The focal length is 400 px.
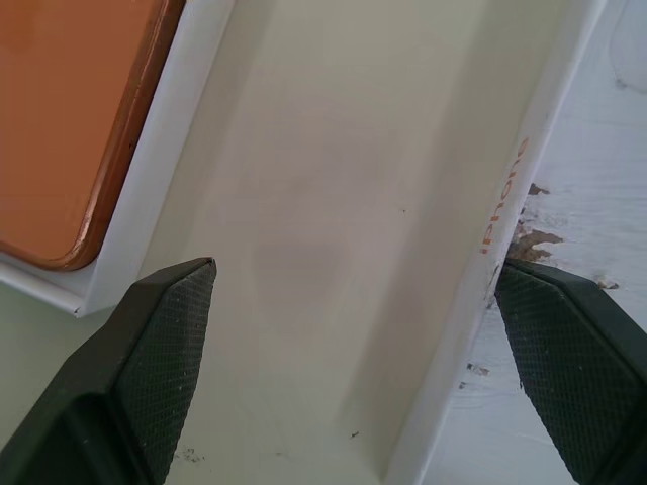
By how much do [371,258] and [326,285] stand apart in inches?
0.64

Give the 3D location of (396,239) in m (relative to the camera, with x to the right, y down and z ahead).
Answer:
(0.023, -0.001, 0.119)

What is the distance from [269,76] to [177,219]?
2.13 inches

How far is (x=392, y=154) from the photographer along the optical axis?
0.388ft

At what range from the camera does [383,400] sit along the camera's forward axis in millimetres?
122

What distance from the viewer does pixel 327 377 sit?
123 mm

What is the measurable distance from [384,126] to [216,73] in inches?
2.19

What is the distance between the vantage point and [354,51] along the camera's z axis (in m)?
0.12

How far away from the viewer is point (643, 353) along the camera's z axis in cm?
6.2

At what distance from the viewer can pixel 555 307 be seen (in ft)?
0.25

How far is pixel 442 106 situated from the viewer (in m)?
0.12

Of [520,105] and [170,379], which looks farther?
[520,105]

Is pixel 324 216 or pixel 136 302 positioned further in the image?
pixel 324 216

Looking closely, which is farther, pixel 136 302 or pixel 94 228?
pixel 94 228

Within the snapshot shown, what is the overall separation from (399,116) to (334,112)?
2.0 cm

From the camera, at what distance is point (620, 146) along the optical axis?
0.342ft

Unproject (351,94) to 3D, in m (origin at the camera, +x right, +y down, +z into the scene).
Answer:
(0.010, -0.044, 0.120)

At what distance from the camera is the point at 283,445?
0.12 meters

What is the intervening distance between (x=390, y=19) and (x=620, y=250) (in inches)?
3.57

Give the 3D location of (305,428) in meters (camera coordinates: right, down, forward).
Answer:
(-0.004, 0.059, 0.125)

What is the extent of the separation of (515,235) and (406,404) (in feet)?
0.19
